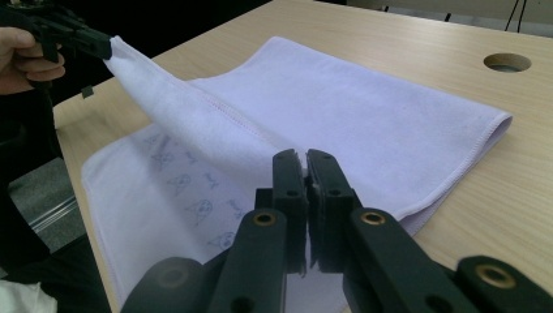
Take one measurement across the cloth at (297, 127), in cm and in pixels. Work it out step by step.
Actual span ~ 47.5 cm
Endpoints: (82, 178), (445, 93)
Span in pixels = sqrt((445 - 82)**2 + (178 - 93)**2) = 373 px
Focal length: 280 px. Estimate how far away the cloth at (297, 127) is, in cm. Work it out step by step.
Distance from the camera = focal length * actual span / span in pixels = 280 * 47.5 / 373 = 35.7 cm
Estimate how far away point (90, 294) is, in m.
0.34
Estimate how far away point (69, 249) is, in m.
0.42
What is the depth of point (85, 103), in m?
0.53
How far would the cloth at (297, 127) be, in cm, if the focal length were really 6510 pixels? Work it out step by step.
Distance from the camera = focal length * actual span / span in pixels = 6510 * 47.5 / 373 = 829.0 cm
